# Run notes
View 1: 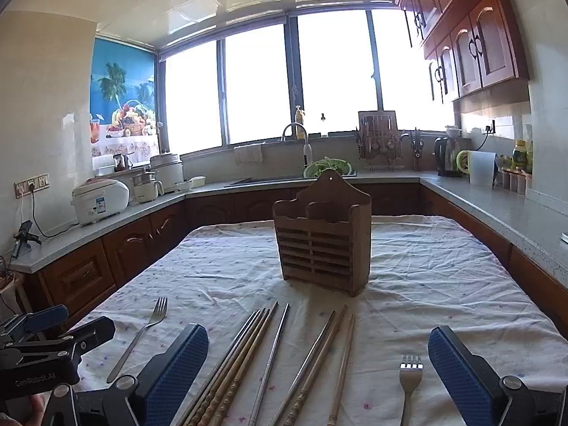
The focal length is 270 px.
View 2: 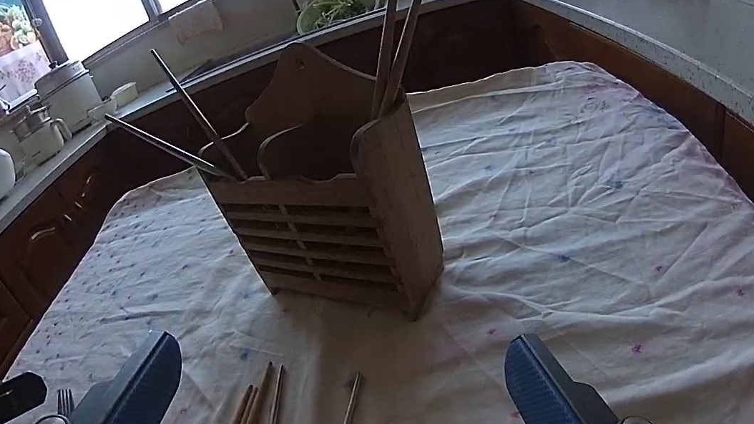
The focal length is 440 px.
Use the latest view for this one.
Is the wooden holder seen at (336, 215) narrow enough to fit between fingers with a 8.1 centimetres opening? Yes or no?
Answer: No.
